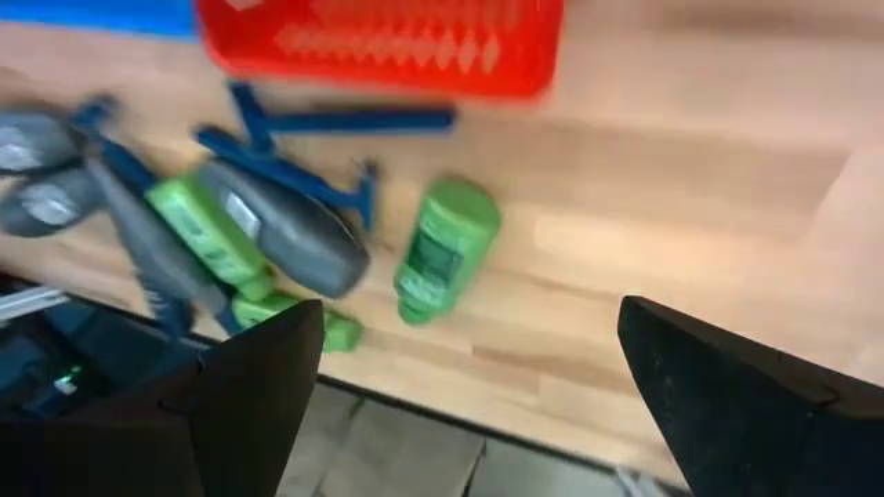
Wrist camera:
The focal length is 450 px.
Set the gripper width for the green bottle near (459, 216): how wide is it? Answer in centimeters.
3.5
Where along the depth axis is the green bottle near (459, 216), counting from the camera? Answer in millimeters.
204
